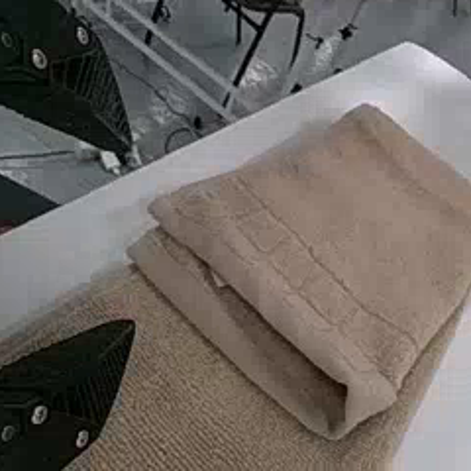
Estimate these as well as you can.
What would you say the width of the towel is?
Best guess: 17 cm.
